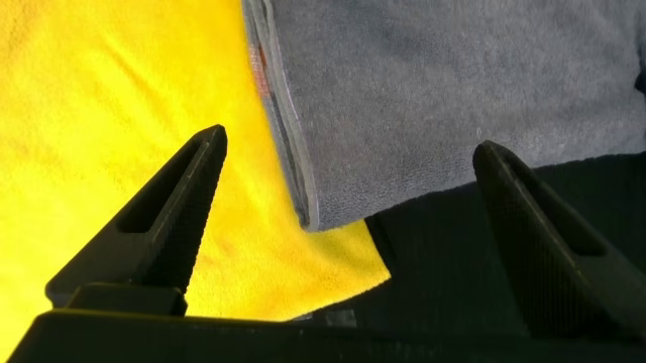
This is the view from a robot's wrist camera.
Tell me which of the point at (541, 266) and the point at (114, 126) sits nearer to the lens.
the point at (541, 266)
Tell me which of the point at (476, 330) and the point at (23, 66) sits nearer to the lens.
the point at (23, 66)
What is the distance between the camera and the point at (313, 274)?
approx. 215 mm
